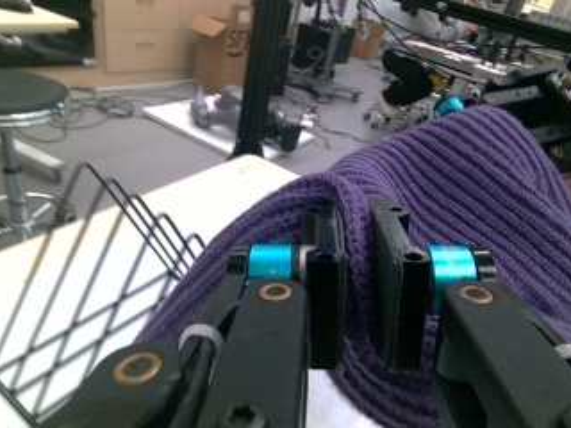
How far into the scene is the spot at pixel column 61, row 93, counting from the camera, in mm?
The camera is 1070 mm from the spot at pixel column 61, row 93.
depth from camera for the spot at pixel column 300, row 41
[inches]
About 138.8 in from the camera.
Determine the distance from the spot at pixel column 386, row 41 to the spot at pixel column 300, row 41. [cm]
Roughly 97.0 cm in a straight line.
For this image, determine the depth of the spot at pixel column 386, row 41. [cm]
The camera is 282.8 cm from the spot at pixel column 386, row 41.
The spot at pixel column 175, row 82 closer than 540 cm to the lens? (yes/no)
yes
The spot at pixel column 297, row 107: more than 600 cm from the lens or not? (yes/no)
no
